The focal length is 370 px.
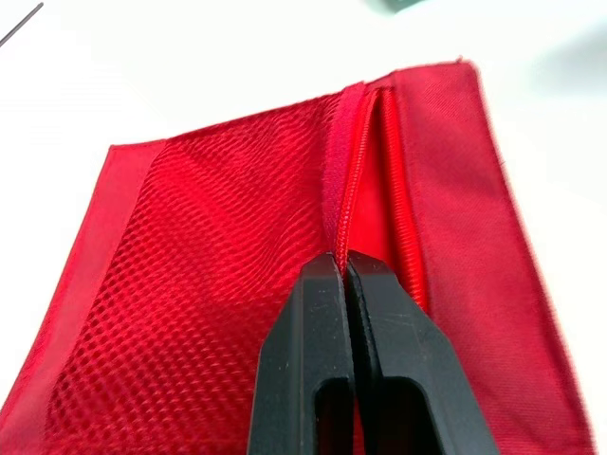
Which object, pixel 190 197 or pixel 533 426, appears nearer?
pixel 533 426

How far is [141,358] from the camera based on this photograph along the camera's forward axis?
0.386 feet

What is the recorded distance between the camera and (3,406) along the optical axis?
145mm

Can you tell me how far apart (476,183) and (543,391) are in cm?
6.1

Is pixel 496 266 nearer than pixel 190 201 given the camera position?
Yes

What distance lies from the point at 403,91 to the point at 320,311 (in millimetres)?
103

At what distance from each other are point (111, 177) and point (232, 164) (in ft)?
0.25

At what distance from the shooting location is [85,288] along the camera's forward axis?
152 millimetres

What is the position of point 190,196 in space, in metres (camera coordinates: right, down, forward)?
(-0.047, -0.013, 0.153)

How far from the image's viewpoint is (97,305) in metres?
0.14

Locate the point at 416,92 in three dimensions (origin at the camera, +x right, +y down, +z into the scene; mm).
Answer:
(42, -51, 139)

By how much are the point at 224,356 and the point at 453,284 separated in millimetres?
68

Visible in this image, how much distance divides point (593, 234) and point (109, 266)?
17.0cm

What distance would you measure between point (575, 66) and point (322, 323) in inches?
6.39

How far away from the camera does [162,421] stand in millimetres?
104

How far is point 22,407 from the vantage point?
0.13m

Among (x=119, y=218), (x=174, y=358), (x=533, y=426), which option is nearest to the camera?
(x=533, y=426)

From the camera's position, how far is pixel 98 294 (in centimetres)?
14.4

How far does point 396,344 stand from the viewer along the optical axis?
0.06 m

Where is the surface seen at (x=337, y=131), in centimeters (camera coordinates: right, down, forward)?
(1.1, -3.4, 12.9)

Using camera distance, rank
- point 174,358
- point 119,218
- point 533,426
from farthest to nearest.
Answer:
point 119,218
point 174,358
point 533,426

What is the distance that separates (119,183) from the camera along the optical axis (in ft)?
0.59

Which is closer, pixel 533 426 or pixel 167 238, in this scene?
pixel 533 426
